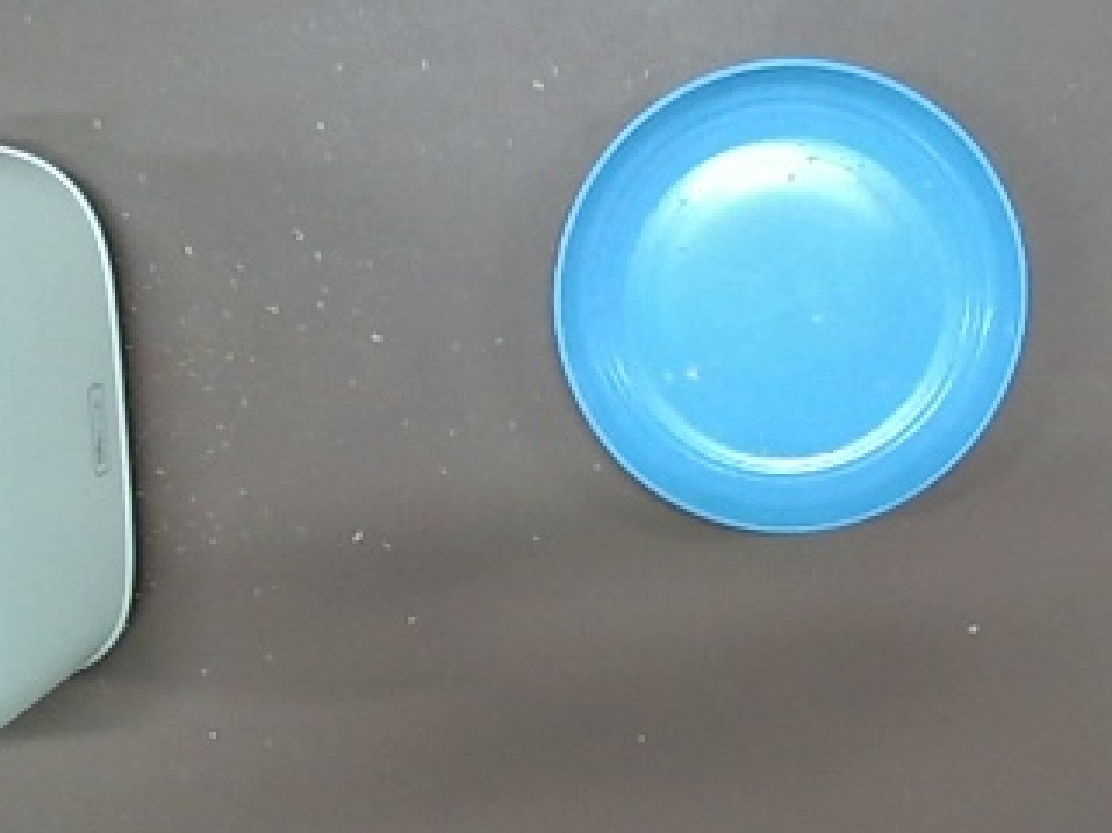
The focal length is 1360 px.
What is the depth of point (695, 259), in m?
0.581
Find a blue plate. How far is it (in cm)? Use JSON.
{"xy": [789, 287], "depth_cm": 58.4}
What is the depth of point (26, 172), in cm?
53.6
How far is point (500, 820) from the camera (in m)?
0.635
